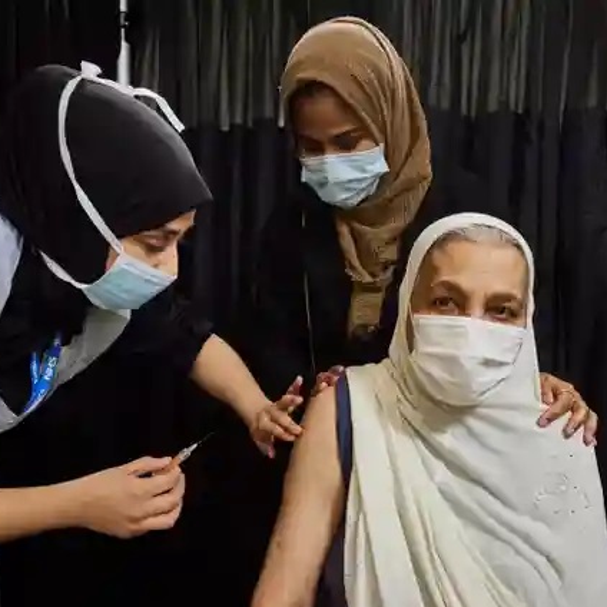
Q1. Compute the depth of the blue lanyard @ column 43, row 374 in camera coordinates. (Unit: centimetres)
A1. 142.5 centimetres.

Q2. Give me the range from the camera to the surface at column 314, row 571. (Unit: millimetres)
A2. 1449 millimetres.

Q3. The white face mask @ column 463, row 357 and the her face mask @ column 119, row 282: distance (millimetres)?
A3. 384 millimetres.

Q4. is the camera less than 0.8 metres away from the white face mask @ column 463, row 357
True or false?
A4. False.

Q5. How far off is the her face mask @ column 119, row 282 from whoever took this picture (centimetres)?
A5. 132.7 centimetres.

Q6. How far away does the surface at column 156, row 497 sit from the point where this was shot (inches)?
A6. 50.1 inches.

